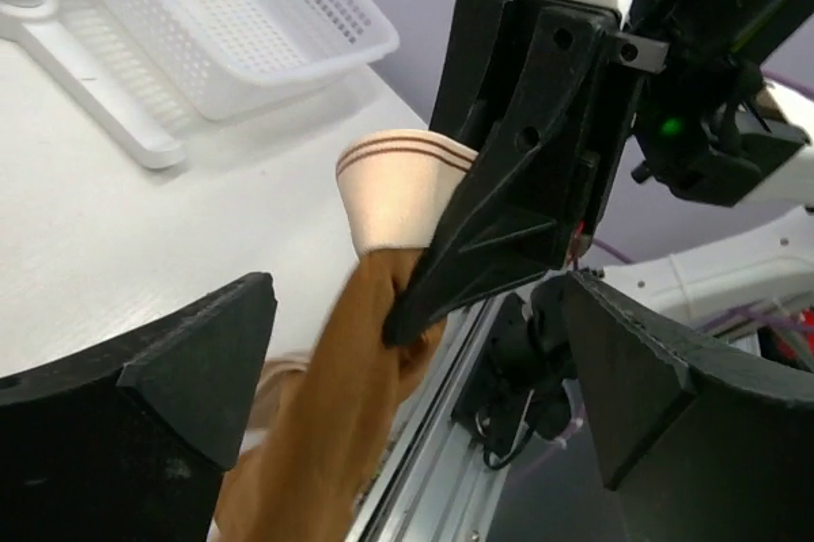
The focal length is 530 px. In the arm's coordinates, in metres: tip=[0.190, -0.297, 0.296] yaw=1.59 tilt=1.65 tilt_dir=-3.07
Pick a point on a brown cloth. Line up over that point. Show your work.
Brown cloth: at (291, 491)
Where the gripper would land: (366, 327)
Error right in the image: about 0.002 m
Error up in the image: about -0.037 m
Image right, in the arm's axes = (cos(yaw), sin(yaw)) = (cos(1.59), sin(1.59)) = (-0.019, 1.000)
Image up, in the arm's axes = (-sin(yaw), cos(yaw)) = (-1.000, -0.019)
Move = error right * image right + error up * image up = 0.002 * (-0.019, 1.000) + (-0.037) * (-1.000, -0.019) = (0.037, 0.003) m
New position = tip + move = (0.190, -0.297) + (0.037, 0.003) = (0.227, -0.294) m
Length of the move = sqrt(0.037^2 + 0.003^2) = 0.037 m
Lined up already (within 0.02 m)? 0.037 >= 0.02, so no
